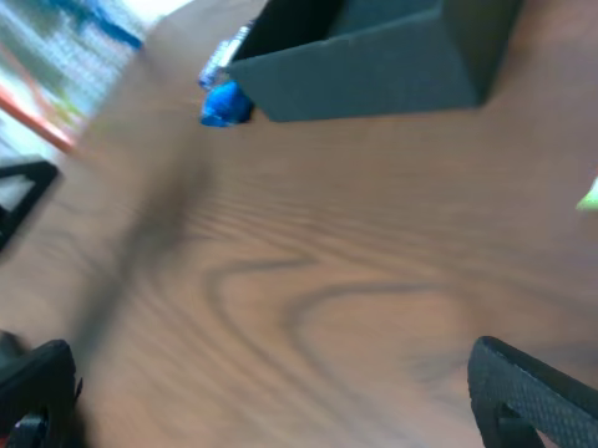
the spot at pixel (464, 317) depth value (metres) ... 0.21
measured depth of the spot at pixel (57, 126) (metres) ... 0.88
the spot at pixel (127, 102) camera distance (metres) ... 0.75
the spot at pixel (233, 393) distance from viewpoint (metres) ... 0.27
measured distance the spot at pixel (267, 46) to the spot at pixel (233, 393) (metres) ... 0.31
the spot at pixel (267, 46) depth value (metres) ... 0.38
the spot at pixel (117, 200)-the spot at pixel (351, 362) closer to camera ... spot at pixel (351, 362)
